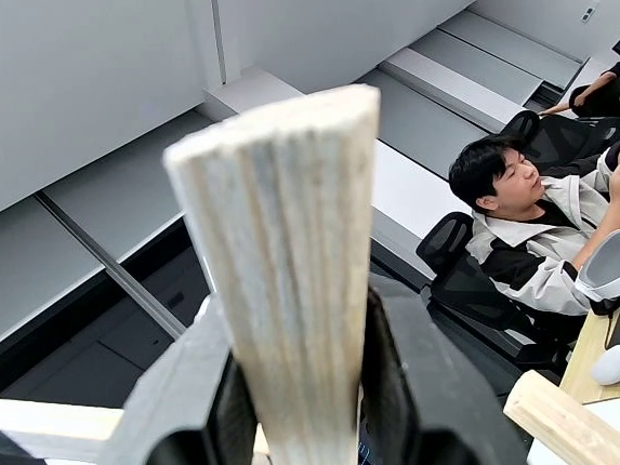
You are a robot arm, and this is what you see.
Note to self: check how much farther the spot at pixel (563, 427) is from the camera than the spot at pixel (222, 326).
131 millimetres

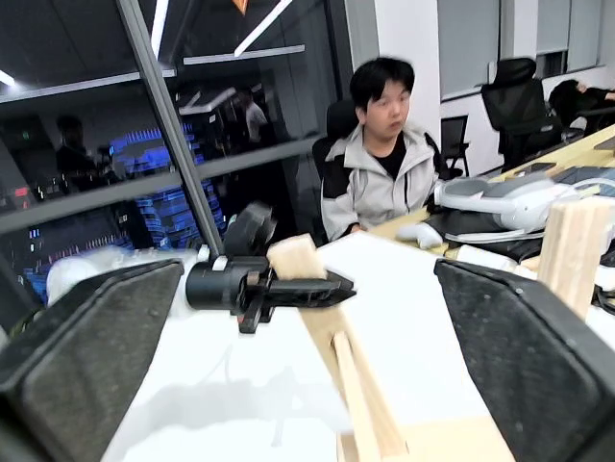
Note to self: check how much farther the spot at pixel (268, 423) is from the camera than the spot at pixel (496, 415).
290 millimetres

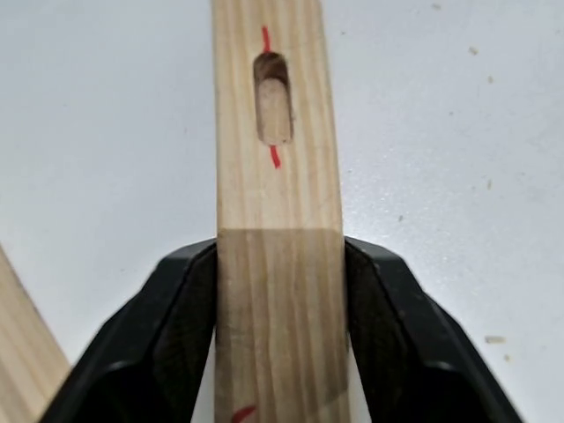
Note to self: check how much farther the spot at pixel (146, 124) is from the camera than the spot at pixel (291, 392).
32 millimetres

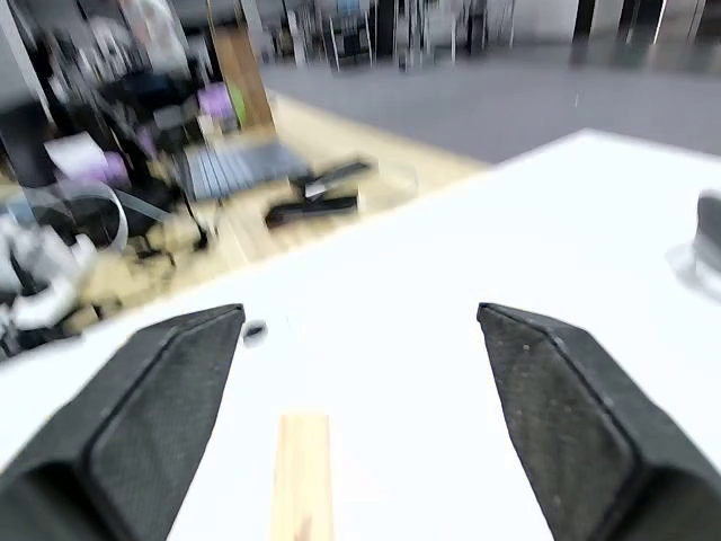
Note to self: check how much farther the spot at pixel (411, 471) is from the camera than the spot at pixel (51, 449).
184 millimetres

